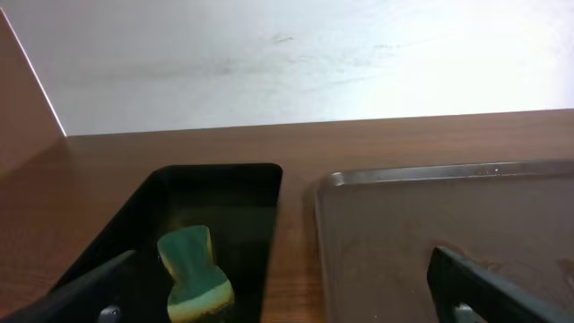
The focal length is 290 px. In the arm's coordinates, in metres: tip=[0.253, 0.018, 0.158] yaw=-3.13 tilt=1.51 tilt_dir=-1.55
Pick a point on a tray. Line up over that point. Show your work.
Tray: pixel (491, 210)
Where the gripper would land: below the image
Error right in the image ≈ 0.234 m
Error up in the image ≈ 0.211 m
Image right, in the arm's axes = (cos(yaw), sin(yaw)) = (cos(-3.13), sin(-3.13)) = (-1.000, -0.012)
Image up, in the arm's axes = (-sin(yaw), cos(yaw)) = (0.012, -1.000)
Move = error right × image right + error up × image up = 0.234 × (-1.000, -0.012) + 0.211 × (0.012, -1.000) = (-0.231, -0.214) m
Goal = tip + move = (0.253, 0.018) + (-0.231, -0.214) = (0.022, -0.196) m
Length of the move = √((-0.231)² + (-0.214)²) = 0.315 m
Lined up already (within 0.02 m)? 0.315 ≥ 0.02, so no
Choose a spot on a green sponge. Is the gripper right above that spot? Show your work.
Green sponge: pixel (202, 291)
Where the gripper would land: below the image
Error right in the image ≈ -0.083 m
Error up in the image ≈ 0.095 m
Image right, in the arm's axes = (cos(yaw), sin(yaw)) = (cos(-3.13), sin(-3.13)) = (-1.000, -0.012)
Image up, in the arm's axes = (-sin(yaw), cos(yaw)) = (0.012, -1.000)
Move = error right × image right + error up × image up = -0.083 × (-1.000, -0.012) + 0.095 × (0.012, -1.000) = (0.084, -0.094) m
Goal = tip + move = (0.253, 0.018) + (0.084, -0.094) = (0.337, -0.076) m
Length of the move = √(0.084² + (-0.094)²) = 0.126 m
Lined up (within 0.02 m)? 0.126 ≥ 0.02, so no
